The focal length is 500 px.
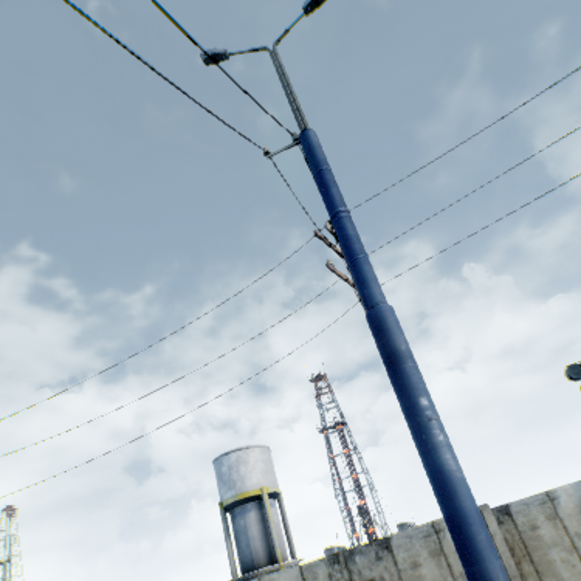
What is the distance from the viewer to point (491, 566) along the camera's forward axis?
12.0 ft

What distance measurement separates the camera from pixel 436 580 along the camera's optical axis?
11.6 m

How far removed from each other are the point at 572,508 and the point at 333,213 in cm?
1337

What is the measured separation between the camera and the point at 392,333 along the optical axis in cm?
471

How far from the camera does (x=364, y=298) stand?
5040 mm

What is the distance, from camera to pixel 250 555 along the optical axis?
1205 inches

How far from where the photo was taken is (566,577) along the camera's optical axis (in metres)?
13.3

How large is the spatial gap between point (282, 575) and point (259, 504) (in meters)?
20.4

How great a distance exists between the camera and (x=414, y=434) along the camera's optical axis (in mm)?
4291

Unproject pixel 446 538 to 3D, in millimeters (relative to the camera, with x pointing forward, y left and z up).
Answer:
(11892, -3859, -6106)

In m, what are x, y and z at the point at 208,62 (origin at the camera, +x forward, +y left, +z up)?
(7.86, 1.26, 3.52)

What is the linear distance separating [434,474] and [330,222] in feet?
9.63

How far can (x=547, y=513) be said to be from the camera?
14.1 m

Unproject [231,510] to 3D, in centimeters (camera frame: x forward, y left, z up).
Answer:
(3259, 389, -1473)

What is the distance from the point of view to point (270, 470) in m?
33.7

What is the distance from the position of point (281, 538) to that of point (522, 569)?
21081mm
